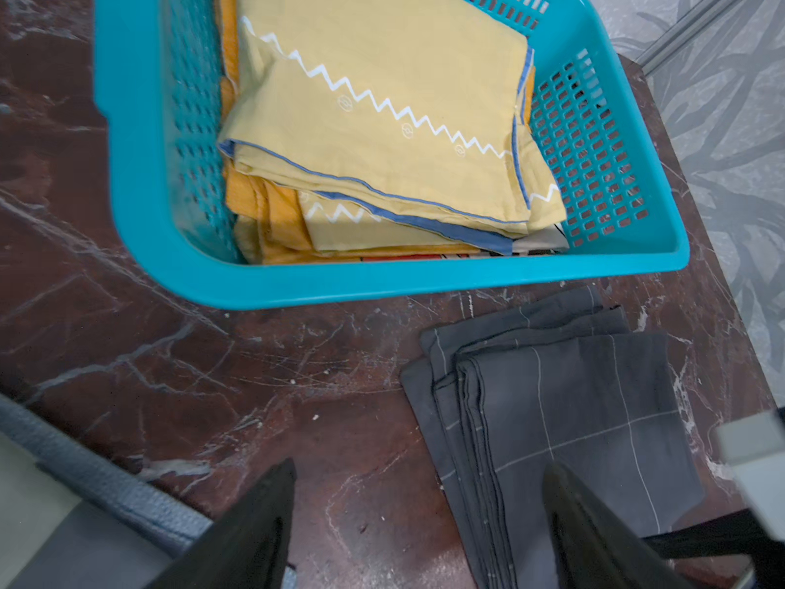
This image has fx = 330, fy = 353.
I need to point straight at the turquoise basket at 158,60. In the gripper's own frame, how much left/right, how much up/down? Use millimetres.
Go 85 mm left and 103 mm up.
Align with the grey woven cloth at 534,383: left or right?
Right for the grey woven cloth at 534,383.
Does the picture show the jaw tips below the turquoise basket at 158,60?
Yes.
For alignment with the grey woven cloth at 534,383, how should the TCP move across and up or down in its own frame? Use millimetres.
Move 95 mm right and 93 mm down.
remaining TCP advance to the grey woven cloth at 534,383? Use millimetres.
I'd say 143 mm.
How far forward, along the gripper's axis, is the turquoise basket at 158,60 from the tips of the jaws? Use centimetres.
Around 6.7 cm forward.
